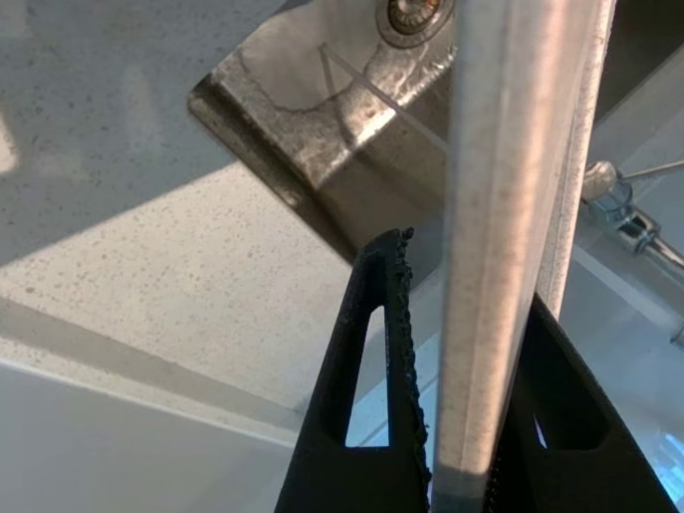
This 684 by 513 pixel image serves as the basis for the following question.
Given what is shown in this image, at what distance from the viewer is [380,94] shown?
0.770 meters

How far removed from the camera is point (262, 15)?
1.202ft

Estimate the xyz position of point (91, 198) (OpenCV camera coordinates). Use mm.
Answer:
(-147, -34, 384)

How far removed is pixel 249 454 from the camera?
554 millimetres

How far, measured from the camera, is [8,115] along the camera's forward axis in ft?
1.066

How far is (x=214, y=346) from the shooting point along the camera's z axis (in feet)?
1.803

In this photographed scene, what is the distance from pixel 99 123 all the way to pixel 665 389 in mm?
599

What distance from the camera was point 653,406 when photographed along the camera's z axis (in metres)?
0.653

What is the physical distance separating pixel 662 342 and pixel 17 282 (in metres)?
0.611

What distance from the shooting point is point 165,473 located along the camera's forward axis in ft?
1.421

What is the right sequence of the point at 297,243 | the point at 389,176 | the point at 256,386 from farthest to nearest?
1. the point at 389,176
2. the point at 256,386
3. the point at 297,243

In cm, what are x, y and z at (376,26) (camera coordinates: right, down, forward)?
(3.8, -25.1, 70.6)

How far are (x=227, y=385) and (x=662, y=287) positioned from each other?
0.471 metres

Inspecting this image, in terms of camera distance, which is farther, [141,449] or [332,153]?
[332,153]

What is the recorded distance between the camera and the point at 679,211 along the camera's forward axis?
69.7cm

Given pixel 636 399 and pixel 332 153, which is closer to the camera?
pixel 636 399

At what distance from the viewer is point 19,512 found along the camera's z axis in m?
0.306

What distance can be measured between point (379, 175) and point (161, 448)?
451mm

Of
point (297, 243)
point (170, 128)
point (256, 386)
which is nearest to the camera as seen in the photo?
point (170, 128)

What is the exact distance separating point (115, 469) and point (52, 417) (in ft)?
0.161

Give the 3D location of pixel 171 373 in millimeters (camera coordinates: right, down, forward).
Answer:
(-134, 92, 510)

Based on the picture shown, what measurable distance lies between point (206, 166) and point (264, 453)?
0.284 m

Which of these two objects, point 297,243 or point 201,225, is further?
point 297,243
